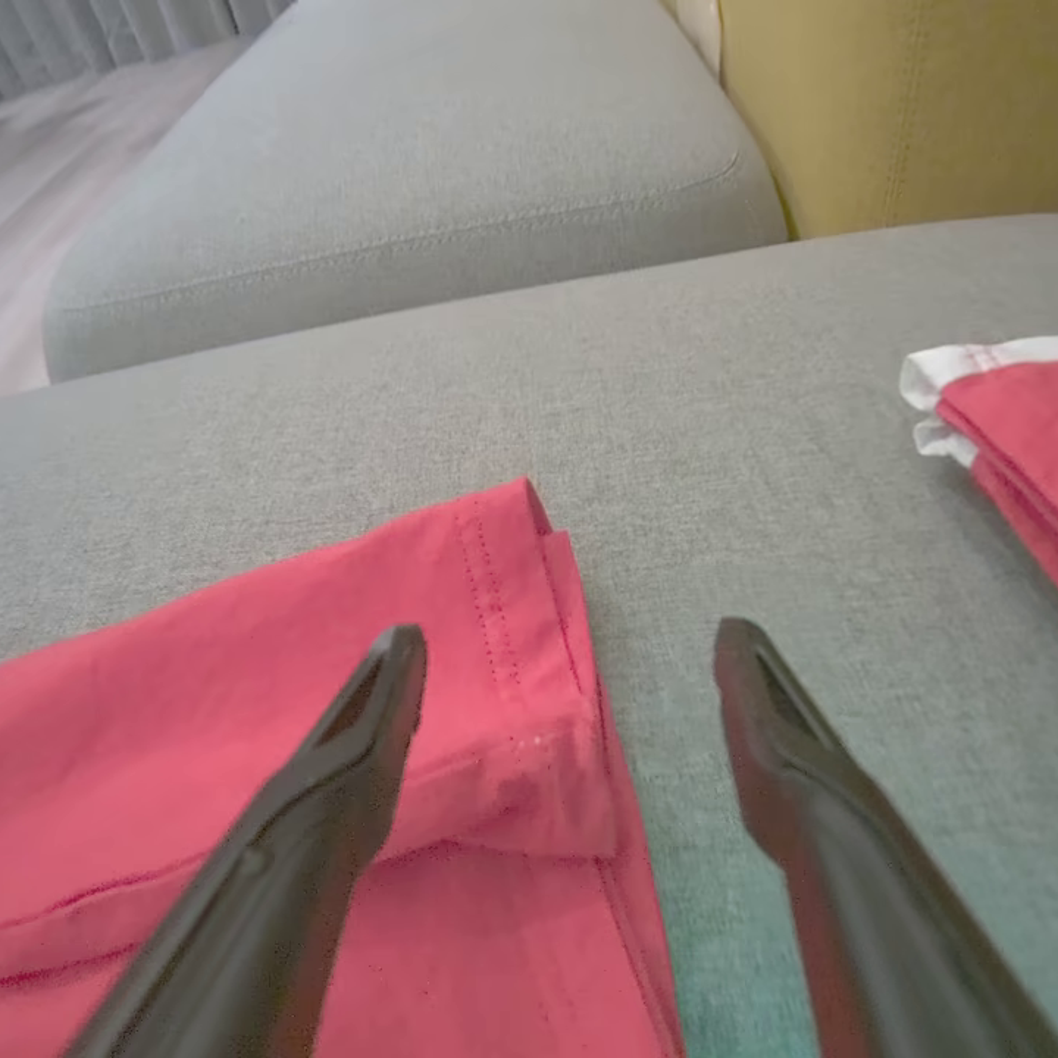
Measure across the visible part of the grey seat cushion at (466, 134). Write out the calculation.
True size ≈ 48.0 cm
Endpoints: (112, 203), (717, 86)
Size in pixels = √((717 − 112)² + (203 − 86)²) = 616 px
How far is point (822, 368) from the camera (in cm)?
24.1
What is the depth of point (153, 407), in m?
0.293
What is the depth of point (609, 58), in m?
0.600
